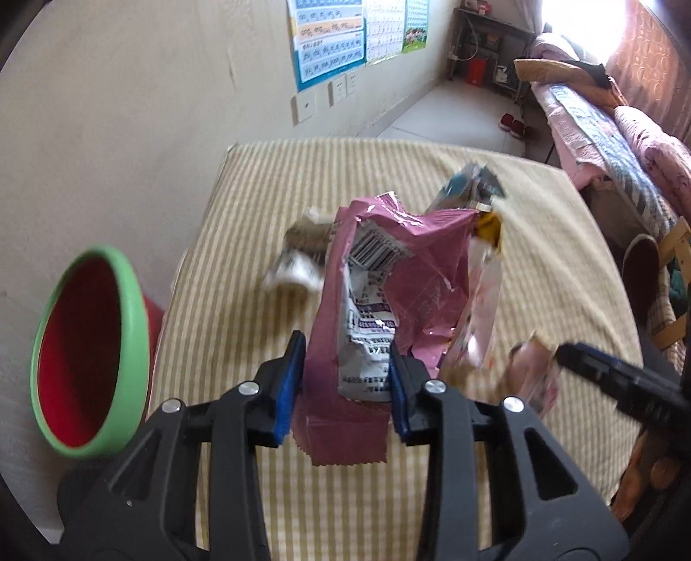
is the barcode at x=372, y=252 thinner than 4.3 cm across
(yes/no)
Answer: Yes
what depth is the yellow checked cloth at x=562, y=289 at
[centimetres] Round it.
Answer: 21 cm
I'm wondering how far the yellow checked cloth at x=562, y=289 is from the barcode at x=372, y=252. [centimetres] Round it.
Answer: 24 cm
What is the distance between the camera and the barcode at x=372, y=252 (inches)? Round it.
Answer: 4 in
